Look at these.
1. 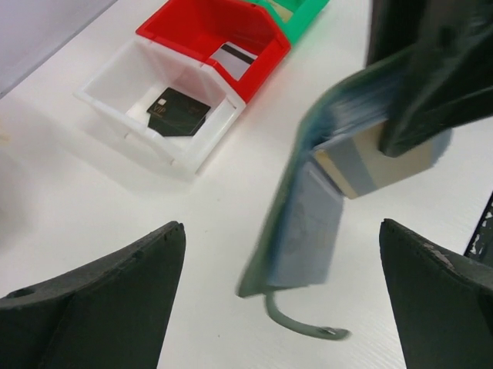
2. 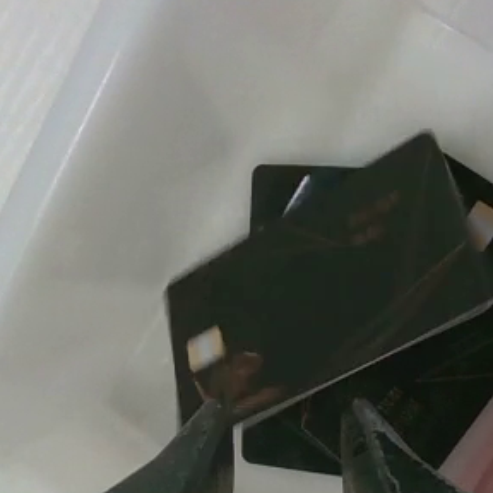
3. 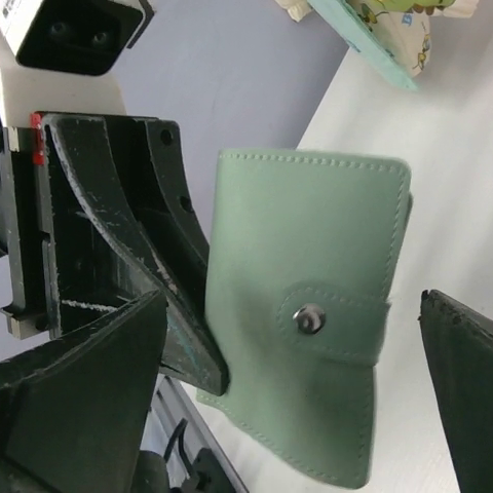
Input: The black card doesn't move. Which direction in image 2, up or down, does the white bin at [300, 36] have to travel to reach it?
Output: Down.
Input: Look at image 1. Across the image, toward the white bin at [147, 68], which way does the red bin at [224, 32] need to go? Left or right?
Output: Left.
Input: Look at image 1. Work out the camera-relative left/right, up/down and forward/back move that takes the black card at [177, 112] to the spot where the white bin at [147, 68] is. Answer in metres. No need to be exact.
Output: 0.05 m left / 0.06 m up / 0.00 m forward.
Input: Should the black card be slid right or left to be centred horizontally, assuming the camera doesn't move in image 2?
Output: Left.
